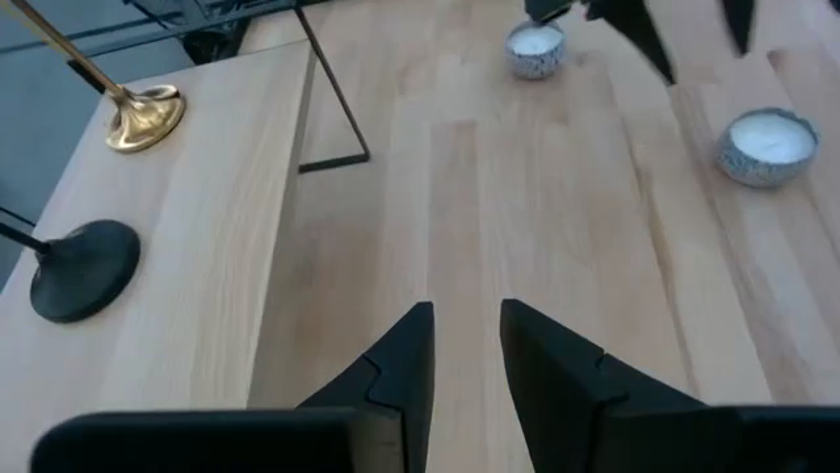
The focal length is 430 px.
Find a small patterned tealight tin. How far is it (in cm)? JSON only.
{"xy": [771, 138], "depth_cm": 32.9}
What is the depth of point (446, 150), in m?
0.44
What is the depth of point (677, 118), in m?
0.39
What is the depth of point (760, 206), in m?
0.34
